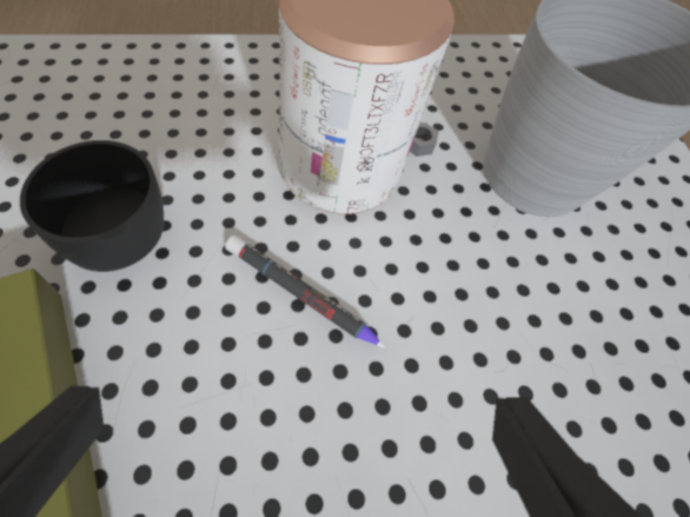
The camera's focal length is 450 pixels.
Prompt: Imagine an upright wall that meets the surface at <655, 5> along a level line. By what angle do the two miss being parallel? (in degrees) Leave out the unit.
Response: 4

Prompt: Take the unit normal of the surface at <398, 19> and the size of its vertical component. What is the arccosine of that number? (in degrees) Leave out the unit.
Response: 0

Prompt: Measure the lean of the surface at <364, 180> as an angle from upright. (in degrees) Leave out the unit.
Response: 0

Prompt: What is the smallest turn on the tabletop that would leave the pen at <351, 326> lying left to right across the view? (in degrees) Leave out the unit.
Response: 33

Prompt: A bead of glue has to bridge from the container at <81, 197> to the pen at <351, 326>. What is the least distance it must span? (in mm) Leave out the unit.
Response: 35

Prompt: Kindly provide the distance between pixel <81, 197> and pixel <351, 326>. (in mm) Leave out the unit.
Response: 165

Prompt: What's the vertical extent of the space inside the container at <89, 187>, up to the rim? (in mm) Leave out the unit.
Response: 34

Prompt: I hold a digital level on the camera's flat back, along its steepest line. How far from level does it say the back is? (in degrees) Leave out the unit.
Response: 29

